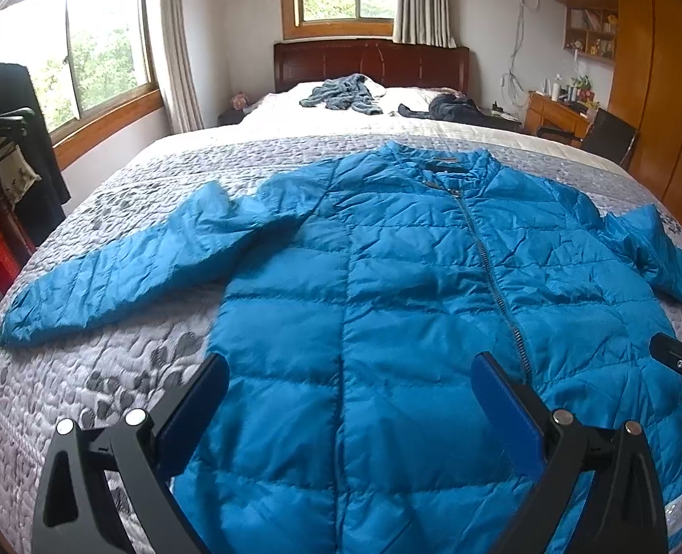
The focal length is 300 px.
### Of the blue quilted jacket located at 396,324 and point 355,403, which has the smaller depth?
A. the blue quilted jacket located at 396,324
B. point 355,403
B. point 355,403

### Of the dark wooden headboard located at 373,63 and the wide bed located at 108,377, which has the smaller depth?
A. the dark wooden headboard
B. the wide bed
B. the wide bed

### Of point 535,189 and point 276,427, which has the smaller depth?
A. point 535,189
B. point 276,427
B. point 276,427

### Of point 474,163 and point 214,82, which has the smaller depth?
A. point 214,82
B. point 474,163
B. point 474,163

